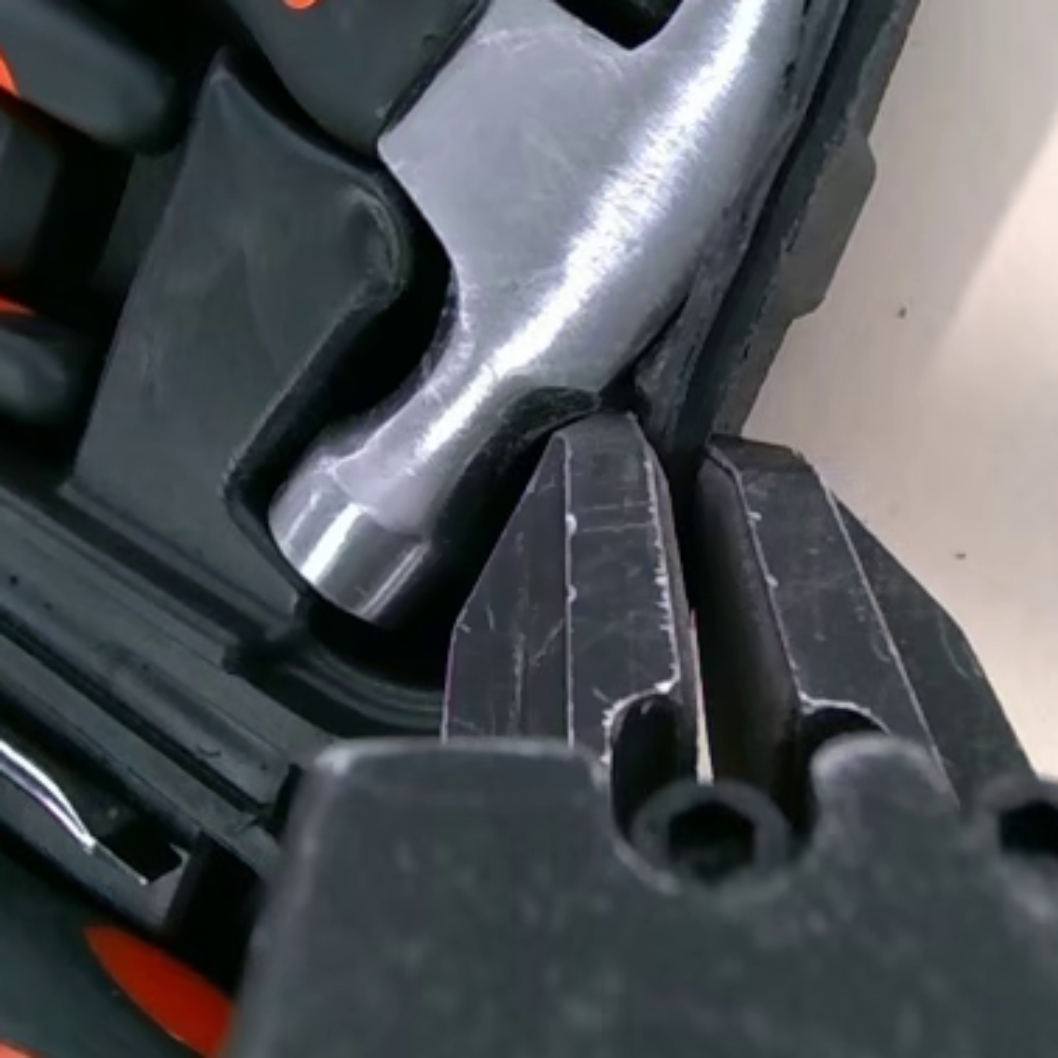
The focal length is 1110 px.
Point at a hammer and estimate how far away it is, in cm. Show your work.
Pixel: (547, 236)
Edges: (435, 81), (696, 275)
Size in pixels = √((696 - 435)² + (275 - 81)²) = 325 px
Real size ≈ 3.0 cm
Depth = focal length × real size / size in pixels = 1110 × 3.0 / 325 = 10.2 cm
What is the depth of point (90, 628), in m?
0.123
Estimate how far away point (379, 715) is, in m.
0.112
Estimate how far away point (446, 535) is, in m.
0.109
